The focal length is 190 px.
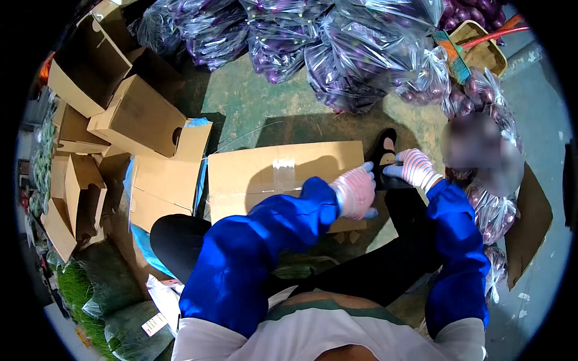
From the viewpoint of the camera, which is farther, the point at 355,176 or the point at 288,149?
the point at 288,149

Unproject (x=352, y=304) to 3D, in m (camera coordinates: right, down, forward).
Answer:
(0.080, 0.165, 0.207)

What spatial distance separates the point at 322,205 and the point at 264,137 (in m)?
0.525

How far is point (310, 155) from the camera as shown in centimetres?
37.9

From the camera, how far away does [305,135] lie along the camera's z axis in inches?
27.41

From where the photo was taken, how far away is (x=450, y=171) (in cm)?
63.0

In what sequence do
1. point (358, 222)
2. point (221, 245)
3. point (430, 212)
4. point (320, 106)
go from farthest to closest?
1. point (320, 106)
2. point (358, 222)
3. point (430, 212)
4. point (221, 245)

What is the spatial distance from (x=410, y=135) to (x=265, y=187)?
26.18 inches

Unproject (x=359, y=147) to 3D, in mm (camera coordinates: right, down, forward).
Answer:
(138, -78, 370)

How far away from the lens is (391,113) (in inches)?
26.55

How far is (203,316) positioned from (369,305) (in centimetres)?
21.5

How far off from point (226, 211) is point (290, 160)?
18.0cm

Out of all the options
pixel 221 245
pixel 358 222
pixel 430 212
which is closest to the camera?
pixel 221 245

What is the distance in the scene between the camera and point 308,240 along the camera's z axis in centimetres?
25.9

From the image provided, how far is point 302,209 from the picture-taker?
10.55 inches

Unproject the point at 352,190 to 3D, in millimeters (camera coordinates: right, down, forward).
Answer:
(107, 11, 330)

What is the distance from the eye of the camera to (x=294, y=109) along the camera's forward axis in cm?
69.7

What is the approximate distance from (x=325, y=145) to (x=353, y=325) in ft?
1.075

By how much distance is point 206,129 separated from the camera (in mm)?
615

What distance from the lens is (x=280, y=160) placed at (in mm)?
382

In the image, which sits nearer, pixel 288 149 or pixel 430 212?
pixel 430 212

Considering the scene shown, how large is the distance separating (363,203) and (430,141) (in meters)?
0.634

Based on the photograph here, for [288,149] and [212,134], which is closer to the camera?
[288,149]
